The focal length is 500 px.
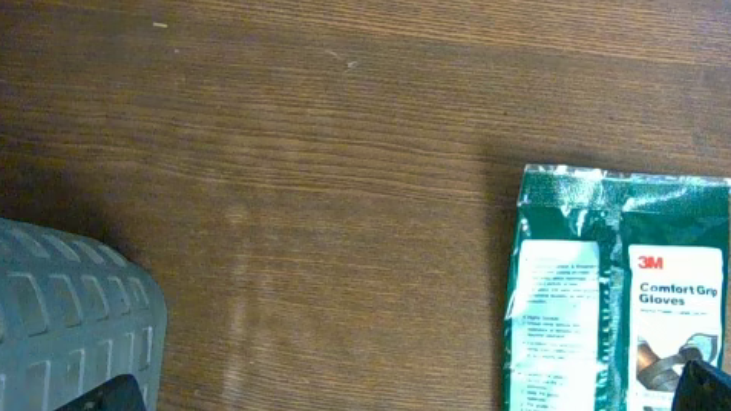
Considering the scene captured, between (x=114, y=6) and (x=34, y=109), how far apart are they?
8.5 cm

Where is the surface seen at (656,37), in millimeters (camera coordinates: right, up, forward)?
(189, 109, 313)

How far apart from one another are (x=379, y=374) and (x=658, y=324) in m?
0.171

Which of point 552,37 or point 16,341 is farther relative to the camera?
point 552,37

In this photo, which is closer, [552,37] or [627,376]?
[627,376]

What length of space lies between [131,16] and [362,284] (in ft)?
0.767

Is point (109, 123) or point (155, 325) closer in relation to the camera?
point (155, 325)

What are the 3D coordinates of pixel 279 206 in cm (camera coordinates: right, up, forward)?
(-5.4, -0.1, 32.1)

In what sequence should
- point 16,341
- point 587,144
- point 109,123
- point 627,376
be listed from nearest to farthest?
1. point 16,341
2. point 627,376
3. point 587,144
4. point 109,123

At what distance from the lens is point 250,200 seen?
0.323m

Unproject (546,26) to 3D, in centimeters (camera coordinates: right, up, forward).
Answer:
(11.8, 11.6, 31.9)

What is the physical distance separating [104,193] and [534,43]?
294 millimetres

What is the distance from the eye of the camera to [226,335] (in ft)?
1.037

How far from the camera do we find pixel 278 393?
310mm

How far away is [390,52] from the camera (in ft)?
1.069

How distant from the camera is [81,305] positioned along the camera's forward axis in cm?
20.5

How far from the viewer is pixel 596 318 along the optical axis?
285mm

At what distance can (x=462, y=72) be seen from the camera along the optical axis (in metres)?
0.321

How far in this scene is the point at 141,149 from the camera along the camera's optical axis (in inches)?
13.07

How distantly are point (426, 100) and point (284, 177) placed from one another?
104mm

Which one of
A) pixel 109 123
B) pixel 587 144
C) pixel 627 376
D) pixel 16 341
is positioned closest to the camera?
pixel 16 341

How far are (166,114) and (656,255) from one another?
12.64 inches

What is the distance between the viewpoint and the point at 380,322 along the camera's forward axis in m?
0.309
